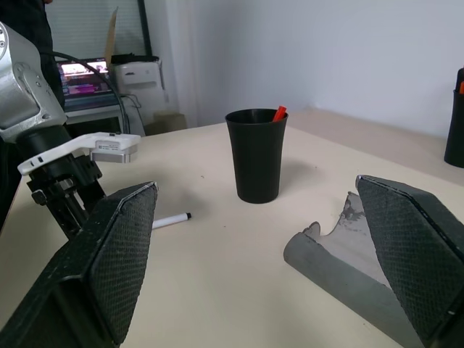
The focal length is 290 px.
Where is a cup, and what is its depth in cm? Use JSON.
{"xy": [255, 168], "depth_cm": 37.0}
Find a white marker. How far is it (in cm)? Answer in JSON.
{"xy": [163, 222], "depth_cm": 36.1}
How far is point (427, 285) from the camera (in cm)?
6.6
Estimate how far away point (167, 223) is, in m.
0.360
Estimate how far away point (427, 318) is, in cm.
6.6
